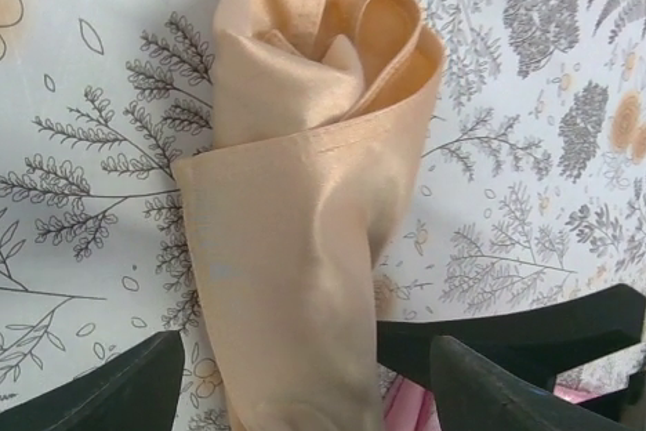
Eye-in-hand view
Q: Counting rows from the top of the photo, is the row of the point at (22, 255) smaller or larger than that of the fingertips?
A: smaller
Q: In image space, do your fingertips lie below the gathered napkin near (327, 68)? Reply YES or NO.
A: YES
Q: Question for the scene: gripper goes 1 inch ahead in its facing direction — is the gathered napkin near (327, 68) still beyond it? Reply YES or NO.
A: YES
